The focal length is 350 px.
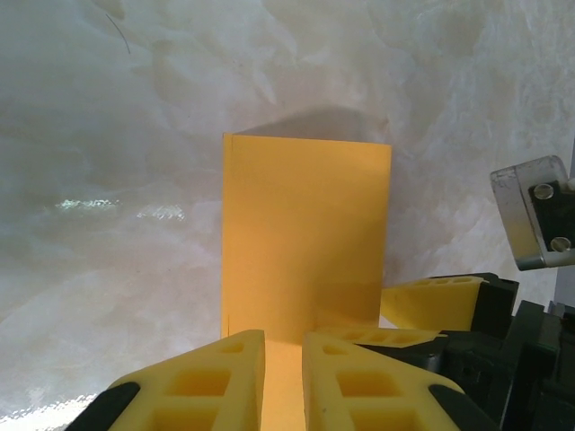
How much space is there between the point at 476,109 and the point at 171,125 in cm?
25.4

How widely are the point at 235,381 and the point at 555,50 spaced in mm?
482

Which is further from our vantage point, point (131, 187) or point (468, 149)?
point (468, 149)

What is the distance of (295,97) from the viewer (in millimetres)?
173

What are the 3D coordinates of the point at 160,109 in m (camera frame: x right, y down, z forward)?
(-0.047, -0.042, 0.135)

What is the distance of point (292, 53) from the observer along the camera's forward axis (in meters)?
0.17

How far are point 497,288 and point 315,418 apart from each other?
0.15 metres

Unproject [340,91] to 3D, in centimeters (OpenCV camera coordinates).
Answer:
(3.2, -6.9, 19.2)

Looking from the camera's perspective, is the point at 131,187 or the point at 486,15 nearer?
the point at 131,187

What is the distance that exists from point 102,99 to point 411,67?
18.8cm

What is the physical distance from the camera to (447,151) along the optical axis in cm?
26.4

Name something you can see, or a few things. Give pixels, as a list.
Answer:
- orange paper [305, 233]

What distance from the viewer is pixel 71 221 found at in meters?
0.12

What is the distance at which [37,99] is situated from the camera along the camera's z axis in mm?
112

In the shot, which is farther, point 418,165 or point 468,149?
point 468,149

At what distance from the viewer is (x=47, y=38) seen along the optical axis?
112 millimetres

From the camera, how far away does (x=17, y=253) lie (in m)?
0.11

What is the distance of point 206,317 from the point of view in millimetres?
156
